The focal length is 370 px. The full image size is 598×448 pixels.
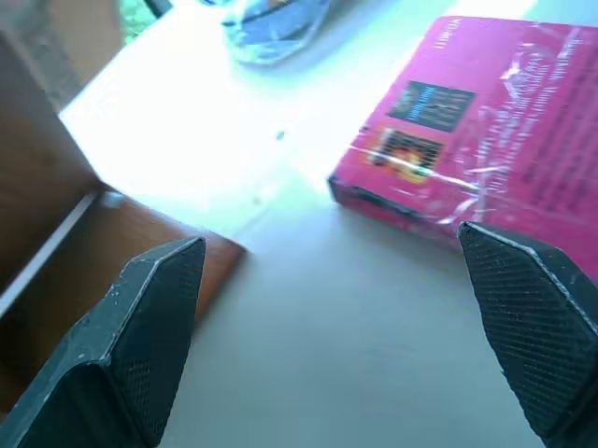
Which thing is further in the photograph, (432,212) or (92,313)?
(432,212)

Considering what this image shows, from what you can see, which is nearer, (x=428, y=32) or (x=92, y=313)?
(x=92, y=313)

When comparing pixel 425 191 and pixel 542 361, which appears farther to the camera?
pixel 425 191

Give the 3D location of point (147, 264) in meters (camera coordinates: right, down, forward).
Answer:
(-0.030, 0.008, 0.073)

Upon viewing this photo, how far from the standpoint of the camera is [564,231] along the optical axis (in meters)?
0.161

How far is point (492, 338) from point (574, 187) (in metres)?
0.122

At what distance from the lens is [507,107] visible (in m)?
0.198

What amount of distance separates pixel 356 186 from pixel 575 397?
0.159 metres

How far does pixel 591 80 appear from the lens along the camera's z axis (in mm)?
187

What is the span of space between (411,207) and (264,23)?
260 mm

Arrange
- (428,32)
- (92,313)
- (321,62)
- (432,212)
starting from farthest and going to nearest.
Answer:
1. (321,62)
2. (428,32)
3. (432,212)
4. (92,313)

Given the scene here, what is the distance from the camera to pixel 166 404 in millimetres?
72

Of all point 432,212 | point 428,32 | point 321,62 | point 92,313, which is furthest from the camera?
point 321,62

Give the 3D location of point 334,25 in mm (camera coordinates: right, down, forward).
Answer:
(32, -183, 333)

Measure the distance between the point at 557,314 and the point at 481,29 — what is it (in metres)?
0.230

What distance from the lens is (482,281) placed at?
91 mm

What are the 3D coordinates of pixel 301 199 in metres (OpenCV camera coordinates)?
(0.001, -0.018, 0.254)

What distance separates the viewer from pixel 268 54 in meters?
0.350

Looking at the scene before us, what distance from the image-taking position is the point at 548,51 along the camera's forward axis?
20.5cm

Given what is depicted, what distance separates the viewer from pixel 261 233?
0.253 meters

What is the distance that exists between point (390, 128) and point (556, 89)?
88mm

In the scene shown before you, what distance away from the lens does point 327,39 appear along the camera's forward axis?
328 millimetres

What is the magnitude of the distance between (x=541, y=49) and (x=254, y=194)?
0.200 m
